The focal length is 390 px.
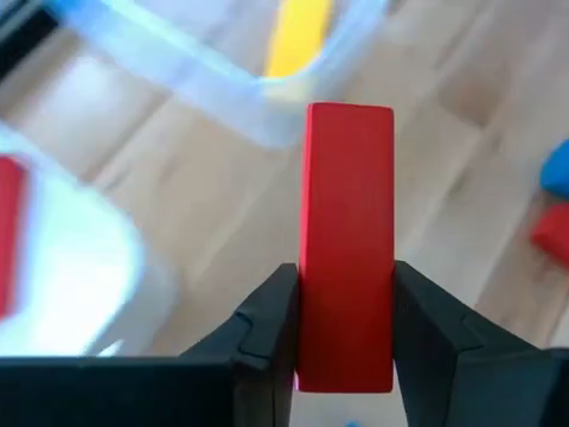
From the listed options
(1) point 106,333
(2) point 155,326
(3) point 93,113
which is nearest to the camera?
(1) point 106,333

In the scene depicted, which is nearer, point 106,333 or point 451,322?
point 451,322

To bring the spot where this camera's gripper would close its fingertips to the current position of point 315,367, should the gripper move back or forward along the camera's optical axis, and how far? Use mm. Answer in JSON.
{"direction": "back", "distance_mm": 18}

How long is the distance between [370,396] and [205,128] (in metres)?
0.183

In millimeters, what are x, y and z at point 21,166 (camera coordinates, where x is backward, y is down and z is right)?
(-232, -27, -153)

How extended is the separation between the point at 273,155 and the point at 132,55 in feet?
0.384

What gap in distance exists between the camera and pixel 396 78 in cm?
25.0

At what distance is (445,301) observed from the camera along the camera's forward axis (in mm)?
79

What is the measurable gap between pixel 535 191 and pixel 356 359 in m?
0.196

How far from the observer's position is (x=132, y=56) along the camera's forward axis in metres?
0.258

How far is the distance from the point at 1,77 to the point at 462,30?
310mm

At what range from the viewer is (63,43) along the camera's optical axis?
0.270 metres

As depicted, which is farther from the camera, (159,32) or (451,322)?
(159,32)

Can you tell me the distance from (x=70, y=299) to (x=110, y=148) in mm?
92

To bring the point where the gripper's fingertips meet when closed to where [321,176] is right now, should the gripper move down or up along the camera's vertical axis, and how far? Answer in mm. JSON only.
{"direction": "up", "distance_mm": 30}

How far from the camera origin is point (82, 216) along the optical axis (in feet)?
0.753

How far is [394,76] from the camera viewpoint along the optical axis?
0.251 m

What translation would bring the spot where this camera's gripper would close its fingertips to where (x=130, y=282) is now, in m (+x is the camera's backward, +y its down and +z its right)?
(-0.028, 0.004, -0.070)

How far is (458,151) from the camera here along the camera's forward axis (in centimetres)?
23.3

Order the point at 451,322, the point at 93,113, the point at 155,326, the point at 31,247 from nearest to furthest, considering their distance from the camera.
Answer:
the point at 451,322 → the point at 155,326 → the point at 31,247 → the point at 93,113

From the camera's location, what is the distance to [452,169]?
0.755ft

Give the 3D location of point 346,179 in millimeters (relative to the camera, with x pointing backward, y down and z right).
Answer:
(-99, -9, 16)

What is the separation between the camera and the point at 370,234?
0.096 meters

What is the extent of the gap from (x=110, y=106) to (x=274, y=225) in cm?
13.3

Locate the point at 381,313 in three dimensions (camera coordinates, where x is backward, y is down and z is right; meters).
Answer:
(-0.092, 0.024, 0.024)

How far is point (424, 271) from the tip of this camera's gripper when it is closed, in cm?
12.3

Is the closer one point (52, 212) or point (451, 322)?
point (451, 322)
